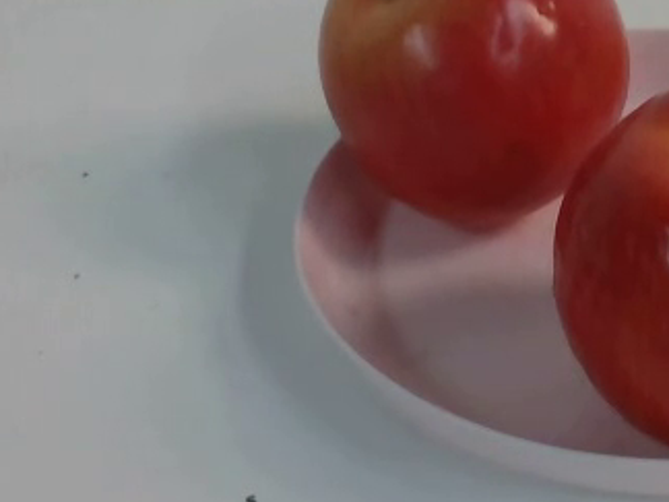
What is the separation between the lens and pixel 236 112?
41.6 centimetres

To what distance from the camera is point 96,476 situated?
295 millimetres

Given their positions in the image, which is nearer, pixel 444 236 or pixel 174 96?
pixel 444 236

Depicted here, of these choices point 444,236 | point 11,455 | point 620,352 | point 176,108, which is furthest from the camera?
point 176,108

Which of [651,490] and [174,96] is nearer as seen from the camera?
[651,490]

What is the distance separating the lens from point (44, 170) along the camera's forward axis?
39.9cm

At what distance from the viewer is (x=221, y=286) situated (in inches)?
13.66

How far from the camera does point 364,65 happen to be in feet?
1.020

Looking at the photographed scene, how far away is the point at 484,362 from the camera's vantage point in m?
0.309

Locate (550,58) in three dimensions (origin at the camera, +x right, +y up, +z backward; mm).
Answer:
(51, 45, -300)

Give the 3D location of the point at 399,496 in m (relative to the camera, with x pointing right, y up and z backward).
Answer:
(0.015, -0.056, -0.281)

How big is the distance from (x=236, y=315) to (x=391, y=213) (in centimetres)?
5.5

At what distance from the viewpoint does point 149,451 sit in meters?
0.300

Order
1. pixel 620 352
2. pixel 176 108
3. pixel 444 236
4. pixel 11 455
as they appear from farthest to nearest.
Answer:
pixel 176 108
pixel 444 236
pixel 11 455
pixel 620 352

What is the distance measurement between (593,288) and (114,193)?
179 mm

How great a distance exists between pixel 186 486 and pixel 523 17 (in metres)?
0.134

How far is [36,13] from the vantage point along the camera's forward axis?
0.481 m

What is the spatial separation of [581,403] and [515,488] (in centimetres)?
2.9

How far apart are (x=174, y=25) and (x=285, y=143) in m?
0.090

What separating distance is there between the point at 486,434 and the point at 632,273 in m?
0.051

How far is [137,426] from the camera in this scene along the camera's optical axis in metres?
0.307

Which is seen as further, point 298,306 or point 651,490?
point 298,306

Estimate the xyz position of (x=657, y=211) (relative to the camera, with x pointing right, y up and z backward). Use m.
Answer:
(0.063, 0.008, -0.244)
